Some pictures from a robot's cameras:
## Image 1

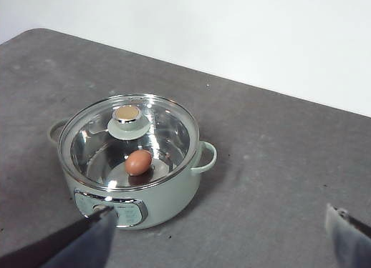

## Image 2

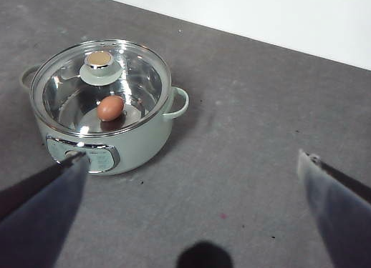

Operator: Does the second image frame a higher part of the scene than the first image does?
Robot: no
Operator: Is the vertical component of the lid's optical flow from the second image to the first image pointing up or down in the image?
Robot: down
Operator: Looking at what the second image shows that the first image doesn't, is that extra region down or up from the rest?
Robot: down
